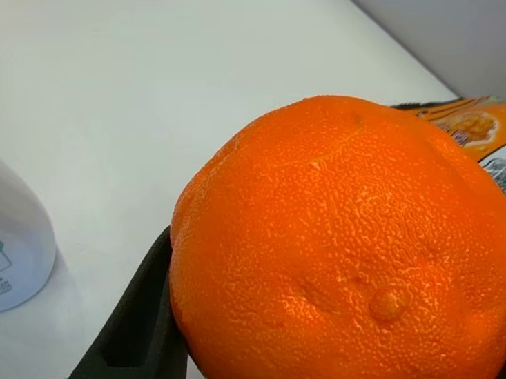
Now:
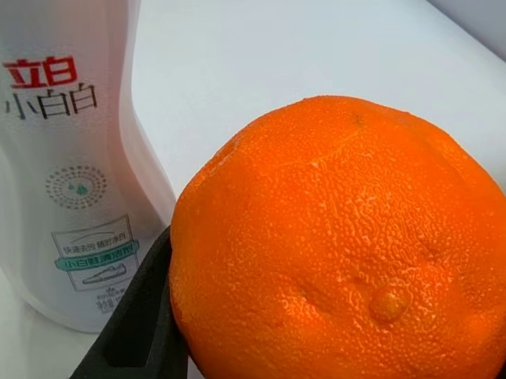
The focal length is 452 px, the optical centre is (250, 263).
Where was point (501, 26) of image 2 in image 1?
out of view
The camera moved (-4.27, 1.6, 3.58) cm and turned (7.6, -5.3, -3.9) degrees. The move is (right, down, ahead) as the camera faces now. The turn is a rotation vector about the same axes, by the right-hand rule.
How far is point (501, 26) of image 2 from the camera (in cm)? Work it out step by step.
Match in image 1: out of view, so can't triangulate
Depth by eye: about 30.9 cm
